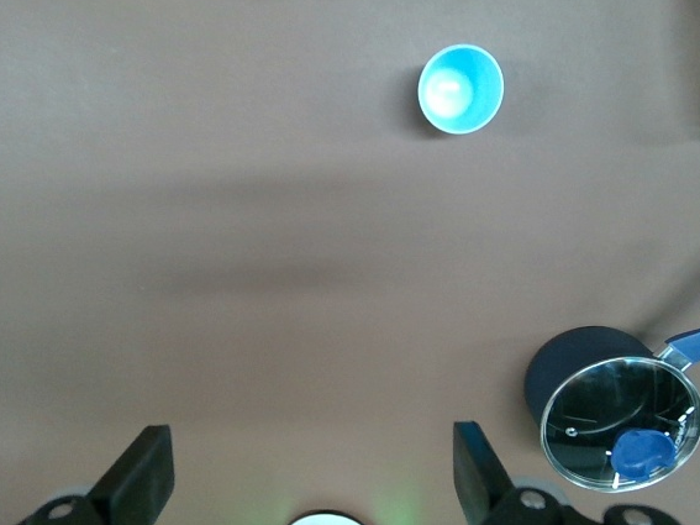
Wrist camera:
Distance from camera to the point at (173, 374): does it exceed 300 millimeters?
yes
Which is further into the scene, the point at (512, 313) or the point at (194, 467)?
the point at (194, 467)
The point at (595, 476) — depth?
526 millimeters
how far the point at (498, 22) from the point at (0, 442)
859 millimeters
